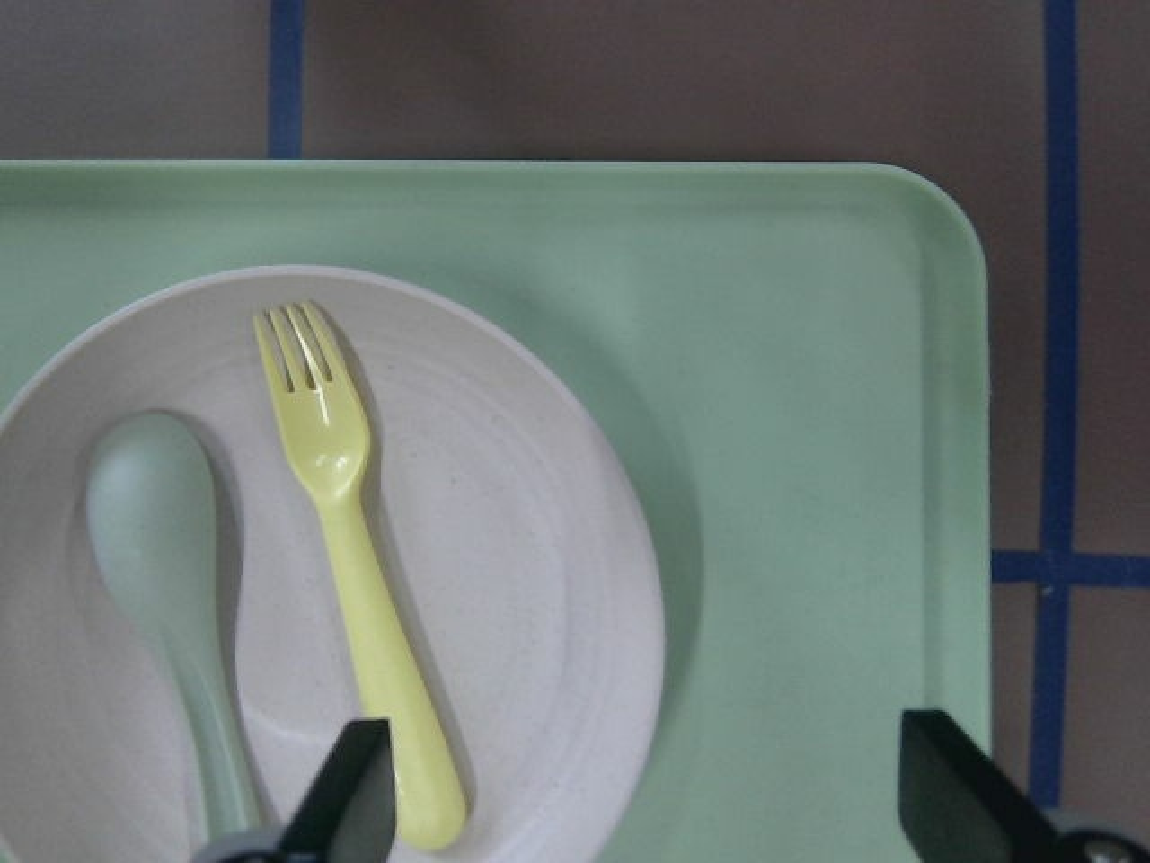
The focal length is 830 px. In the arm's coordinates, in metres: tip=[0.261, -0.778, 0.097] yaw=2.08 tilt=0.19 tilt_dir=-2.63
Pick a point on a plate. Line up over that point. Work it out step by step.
Plate: pixel (516, 549)
Where the gripper would land: (624, 660)
Gap right in the picture ≈ -0.031 m
Gap up in the picture ≈ 0.031 m
Picture right, in the arm's axes = (cos(yaw), sin(yaw)) = (cos(2.08), sin(2.08)) = (-0.487, 0.873)
Picture up, in the arm's axes = (-sin(yaw), cos(yaw)) = (-0.873, -0.487)
Move = gap right × picture right + gap up × picture up = -0.031 × (-0.487, 0.873) + 0.031 × (-0.873, -0.487) = (-0.012, -0.042) m
Target = tip + move = (0.261, -0.778) + (-0.012, -0.042) = (0.249, -0.820) m
Length of the move = √((-0.012)² + (-0.042)²) = 0.044 m
Lined up before moving (within 0.02 m)? 0.044 ≥ 0.02, so no
